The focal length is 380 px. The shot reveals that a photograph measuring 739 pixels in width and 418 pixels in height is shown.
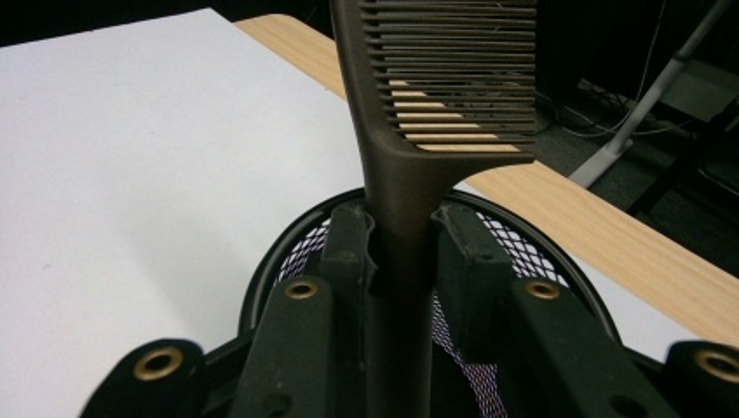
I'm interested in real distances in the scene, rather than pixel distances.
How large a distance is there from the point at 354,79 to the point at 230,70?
0.945 ft

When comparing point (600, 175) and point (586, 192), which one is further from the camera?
point (600, 175)

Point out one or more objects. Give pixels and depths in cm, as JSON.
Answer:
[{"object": "dark brown comb", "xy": [441, 96], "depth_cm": 9.1}]

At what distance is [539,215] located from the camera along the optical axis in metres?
0.278

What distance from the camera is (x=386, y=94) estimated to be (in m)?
0.090

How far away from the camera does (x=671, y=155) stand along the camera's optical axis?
4.906 feet

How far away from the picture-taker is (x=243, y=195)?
9.40 inches

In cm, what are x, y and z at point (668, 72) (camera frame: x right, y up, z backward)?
(91.7, 41.7, -115.1)

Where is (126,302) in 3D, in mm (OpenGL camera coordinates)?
(-119, -46, -184)

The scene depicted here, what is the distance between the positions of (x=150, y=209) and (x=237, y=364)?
19.2 centimetres

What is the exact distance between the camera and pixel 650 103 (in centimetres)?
122.5

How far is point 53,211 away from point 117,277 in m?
0.066

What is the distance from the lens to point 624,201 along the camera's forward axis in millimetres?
1290

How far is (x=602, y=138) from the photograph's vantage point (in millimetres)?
1537

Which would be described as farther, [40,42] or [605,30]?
[605,30]

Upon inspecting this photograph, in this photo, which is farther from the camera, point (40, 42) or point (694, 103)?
point (694, 103)

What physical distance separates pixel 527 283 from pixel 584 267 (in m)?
0.190

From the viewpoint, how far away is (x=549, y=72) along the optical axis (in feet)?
4.816
